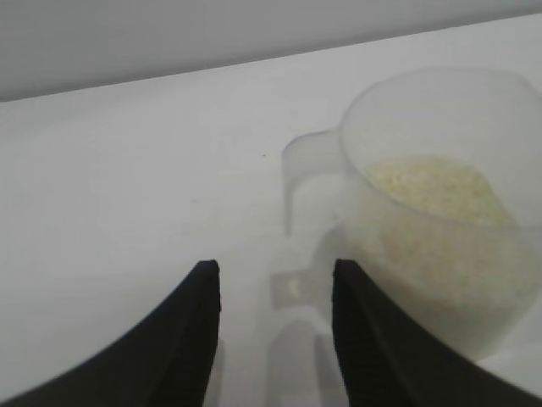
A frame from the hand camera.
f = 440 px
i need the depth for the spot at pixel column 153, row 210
That's 212 mm.
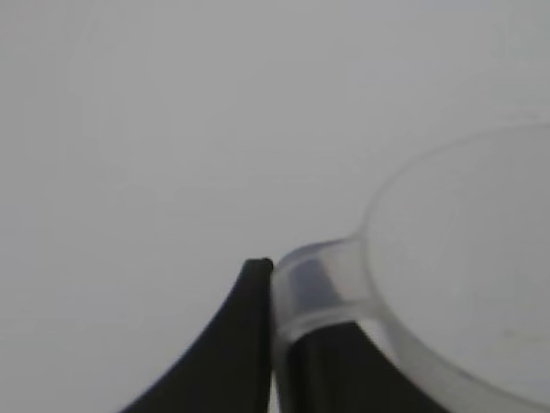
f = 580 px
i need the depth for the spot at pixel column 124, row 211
That's 498 mm.
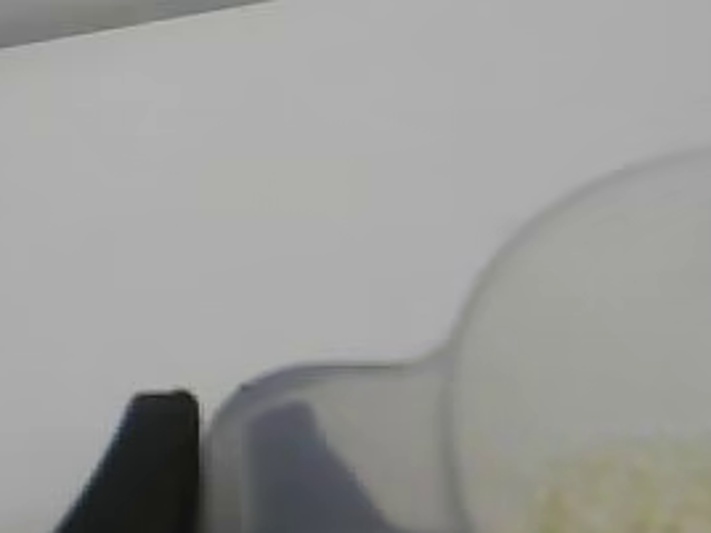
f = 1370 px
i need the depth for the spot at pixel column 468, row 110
That's 257 mm.
